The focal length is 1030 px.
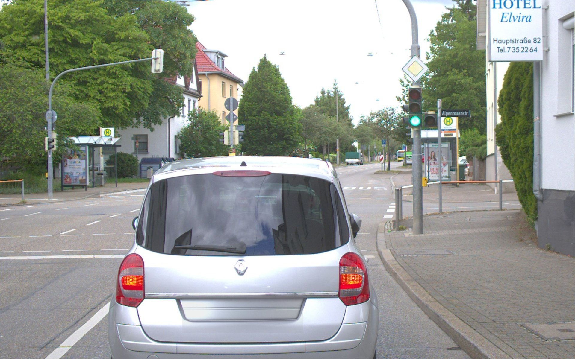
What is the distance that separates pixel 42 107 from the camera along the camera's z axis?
159 ft

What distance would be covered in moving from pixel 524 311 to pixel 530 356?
2439 millimetres

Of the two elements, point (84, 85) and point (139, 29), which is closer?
point (84, 85)

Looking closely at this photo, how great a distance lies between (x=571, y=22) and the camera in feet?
49.6

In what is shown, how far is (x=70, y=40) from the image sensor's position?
6199 centimetres

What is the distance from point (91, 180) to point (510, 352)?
46424mm

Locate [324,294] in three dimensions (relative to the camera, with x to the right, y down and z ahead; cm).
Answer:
(22, 67, 586)

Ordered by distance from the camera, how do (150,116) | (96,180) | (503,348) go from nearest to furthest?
(503,348) → (96,180) → (150,116)

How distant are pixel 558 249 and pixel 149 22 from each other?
54.1 metres

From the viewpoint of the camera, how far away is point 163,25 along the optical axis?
71.0 meters

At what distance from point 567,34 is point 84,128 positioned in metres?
48.7

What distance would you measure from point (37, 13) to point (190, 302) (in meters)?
59.1

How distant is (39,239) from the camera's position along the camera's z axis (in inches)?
847

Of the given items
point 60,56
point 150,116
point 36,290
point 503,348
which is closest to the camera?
point 503,348

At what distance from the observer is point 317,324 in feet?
19.1

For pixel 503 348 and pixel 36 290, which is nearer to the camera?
pixel 503 348

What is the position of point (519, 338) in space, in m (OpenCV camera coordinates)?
(1.92, 1.32, 8.42)

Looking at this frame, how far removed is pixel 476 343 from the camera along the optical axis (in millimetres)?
8291

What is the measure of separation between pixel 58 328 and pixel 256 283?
420 centimetres

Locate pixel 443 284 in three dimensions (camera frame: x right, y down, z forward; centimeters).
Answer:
(186, 128, 1215)

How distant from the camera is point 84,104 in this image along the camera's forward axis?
5122 centimetres

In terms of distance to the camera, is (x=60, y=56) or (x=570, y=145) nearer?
(x=570, y=145)

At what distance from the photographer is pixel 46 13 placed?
62.4 m
